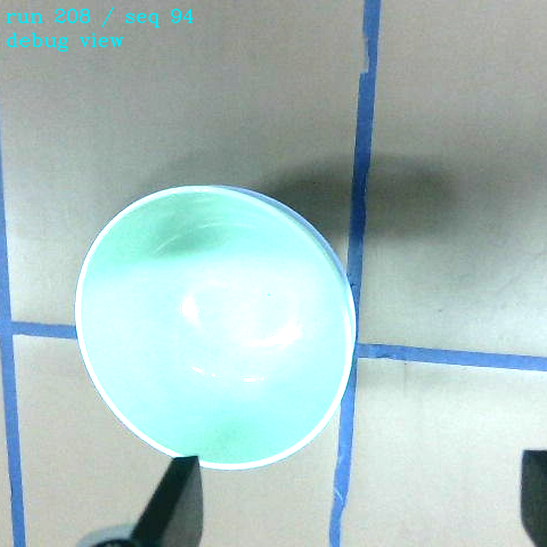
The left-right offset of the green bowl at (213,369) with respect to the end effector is 8.1 centimetres left.
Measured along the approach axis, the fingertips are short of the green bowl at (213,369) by 18.0 centimetres.
